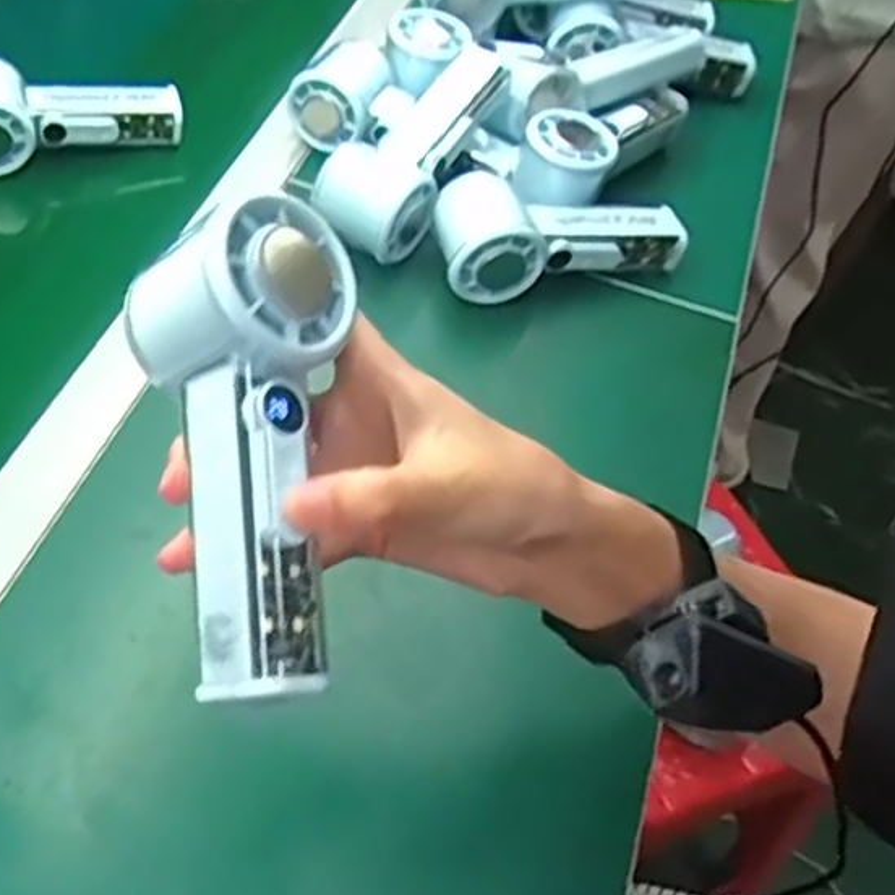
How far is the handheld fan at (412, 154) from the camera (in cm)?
63.8
